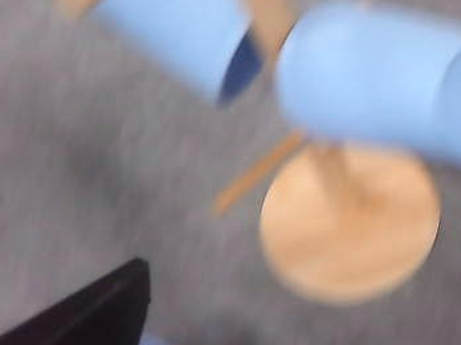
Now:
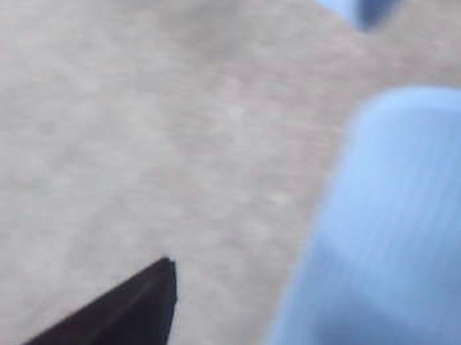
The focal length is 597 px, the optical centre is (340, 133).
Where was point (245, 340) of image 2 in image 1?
hidden
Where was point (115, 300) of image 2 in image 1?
on the gripper
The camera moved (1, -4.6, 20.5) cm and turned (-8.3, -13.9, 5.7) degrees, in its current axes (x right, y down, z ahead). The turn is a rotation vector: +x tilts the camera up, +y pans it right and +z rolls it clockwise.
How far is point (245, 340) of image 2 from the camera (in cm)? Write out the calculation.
Match in image 1: hidden, so can't triangulate
Depth ~ 33.3 cm
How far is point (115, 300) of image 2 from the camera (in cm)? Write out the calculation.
Match in image 1: it moves with the camera, so can't triangulate
Depth ~ 10.3 cm
